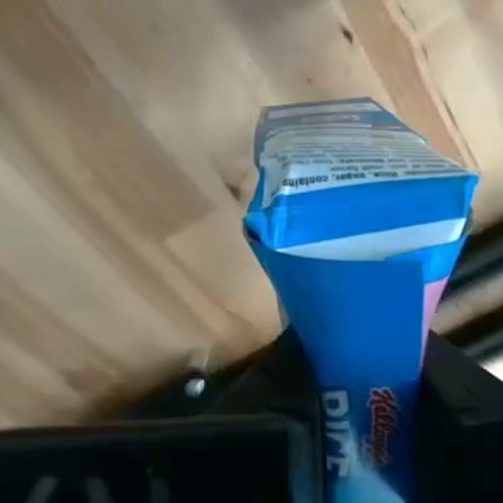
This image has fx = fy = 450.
Straight-line range from the fingertips to the blue cereal box at (361,239): 5 centimeters.
